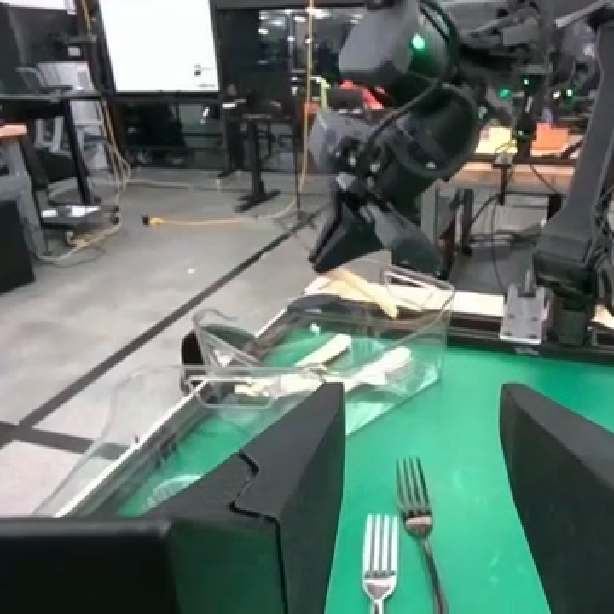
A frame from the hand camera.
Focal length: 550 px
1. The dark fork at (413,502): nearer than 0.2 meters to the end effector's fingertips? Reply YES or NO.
NO.
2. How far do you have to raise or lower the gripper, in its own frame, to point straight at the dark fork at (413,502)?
Down: 0.242 meters.
